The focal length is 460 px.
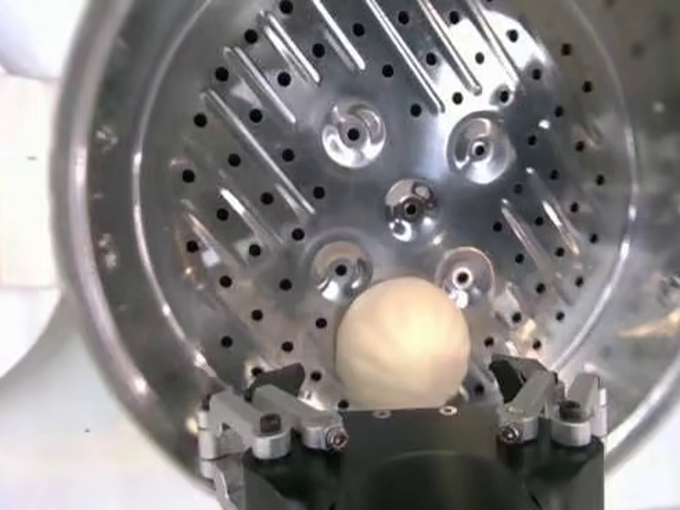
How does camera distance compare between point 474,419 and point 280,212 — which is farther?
point 280,212

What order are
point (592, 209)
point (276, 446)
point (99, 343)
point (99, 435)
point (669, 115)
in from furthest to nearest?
point (99, 435), point (592, 209), point (669, 115), point (99, 343), point (276, 446)

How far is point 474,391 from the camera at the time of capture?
281 millimetres

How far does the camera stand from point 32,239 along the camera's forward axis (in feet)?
0.62

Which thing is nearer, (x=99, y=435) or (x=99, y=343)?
(x=99, y=343)

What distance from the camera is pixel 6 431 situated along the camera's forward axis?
1.309ft

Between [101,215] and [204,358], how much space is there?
10.3 cm

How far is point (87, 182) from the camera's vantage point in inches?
6.79

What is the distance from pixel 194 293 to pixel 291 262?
0.05m

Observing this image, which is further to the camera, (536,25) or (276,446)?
(536,25)

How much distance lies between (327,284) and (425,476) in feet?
0.47

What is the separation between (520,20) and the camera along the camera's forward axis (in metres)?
0.24

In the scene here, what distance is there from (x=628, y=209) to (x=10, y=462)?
519mm

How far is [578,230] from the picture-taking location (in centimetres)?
26.9

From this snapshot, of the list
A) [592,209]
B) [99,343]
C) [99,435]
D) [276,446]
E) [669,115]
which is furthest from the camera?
[99,435]

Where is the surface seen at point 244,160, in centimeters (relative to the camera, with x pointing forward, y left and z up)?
(24.1, 4.9, 4.9)

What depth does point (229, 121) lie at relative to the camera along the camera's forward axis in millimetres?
236

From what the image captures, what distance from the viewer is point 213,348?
25.9 centimetres

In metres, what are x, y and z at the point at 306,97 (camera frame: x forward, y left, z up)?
(0.238, 0.016, 0.080)

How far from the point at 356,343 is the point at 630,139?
19.8cm

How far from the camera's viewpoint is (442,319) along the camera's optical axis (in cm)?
22.9

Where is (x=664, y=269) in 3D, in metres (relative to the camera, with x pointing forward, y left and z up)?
(0.241, -0.182, -0.008)

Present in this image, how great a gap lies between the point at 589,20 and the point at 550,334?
0.18 m
